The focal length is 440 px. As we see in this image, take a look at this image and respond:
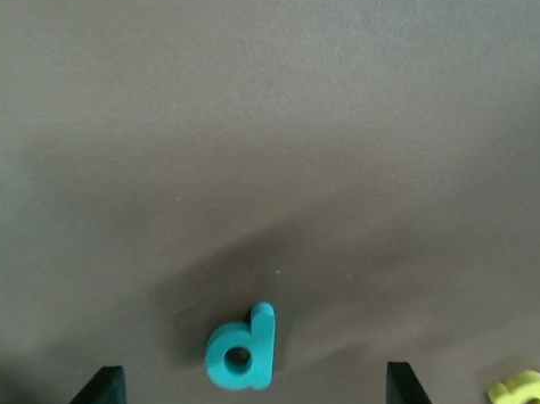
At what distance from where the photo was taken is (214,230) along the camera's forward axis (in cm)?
15.9

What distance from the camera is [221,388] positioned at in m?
0.17

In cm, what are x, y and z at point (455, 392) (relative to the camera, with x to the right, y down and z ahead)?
(7.5, 7.7, 17.3)

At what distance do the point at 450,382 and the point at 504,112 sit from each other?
107 mm

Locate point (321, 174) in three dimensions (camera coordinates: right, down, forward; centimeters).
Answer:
(1.8, -1.0, 15.4)

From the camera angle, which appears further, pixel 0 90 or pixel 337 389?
pixel 337 389

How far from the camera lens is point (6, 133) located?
15.1cm

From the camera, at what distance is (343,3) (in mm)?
141

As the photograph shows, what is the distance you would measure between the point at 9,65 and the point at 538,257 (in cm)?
19.7

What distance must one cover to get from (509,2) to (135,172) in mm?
137

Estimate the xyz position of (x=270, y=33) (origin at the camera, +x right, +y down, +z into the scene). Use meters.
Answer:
(0.000, -0.055, 0.143)

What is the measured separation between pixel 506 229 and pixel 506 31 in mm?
69

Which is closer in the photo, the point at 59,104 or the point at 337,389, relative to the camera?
the point at 59,104

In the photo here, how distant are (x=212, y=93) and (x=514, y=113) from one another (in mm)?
103

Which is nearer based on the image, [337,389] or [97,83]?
[97,83]

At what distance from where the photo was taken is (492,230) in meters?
0.16

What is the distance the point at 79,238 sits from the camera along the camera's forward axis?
15.9 centimetres

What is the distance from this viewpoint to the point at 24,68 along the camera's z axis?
14.6cm

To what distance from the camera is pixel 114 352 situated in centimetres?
17.0

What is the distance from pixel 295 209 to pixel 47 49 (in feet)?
0.32

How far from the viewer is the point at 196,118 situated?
0.15 m
